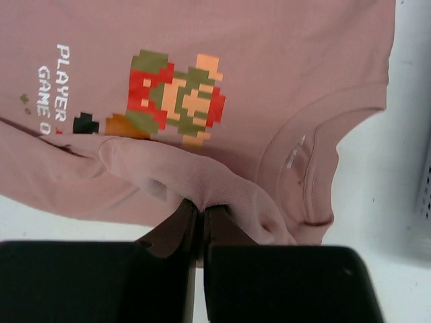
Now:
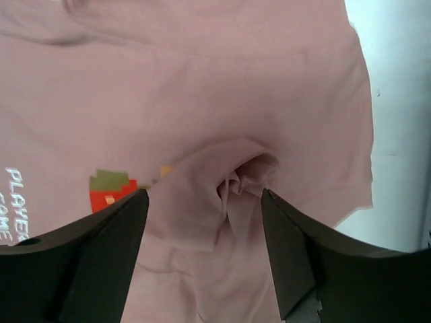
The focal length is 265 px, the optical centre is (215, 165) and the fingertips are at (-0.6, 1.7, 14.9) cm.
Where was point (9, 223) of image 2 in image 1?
[49, 99]
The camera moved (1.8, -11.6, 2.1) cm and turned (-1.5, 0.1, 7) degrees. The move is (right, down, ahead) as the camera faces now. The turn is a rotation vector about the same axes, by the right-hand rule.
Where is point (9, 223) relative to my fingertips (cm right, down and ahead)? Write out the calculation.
In image 1: (49, 99)
Lens distortion: small
Corrected for the turn = (49, 99) rotated by (1.5, -0.1, -7) degrees = (40, 112)
Disparity in y = 112 − 223 = -111 px
Pixels from centre = 112 − 165 = -53 px
Depth = (focal length × move down − pixels from centre × move ahead) / disparity = (265 × (-11.6) − (-53) × 2.1) / (-111) = (-3074 − (-111.3)) / (-111) = -2962.7 / (-111) = 26.7 cm
Right of the camera ≈ -21.2 cm
Down from the camera ≈ 6.0 cm
Offset = (right, down, depth) − fingertips = (-21.2, 6.0, 26.7) − (-0.6, 1.7, 14.9) = (-20.6, 4.3, 11.8) cm
Between the fingers? no
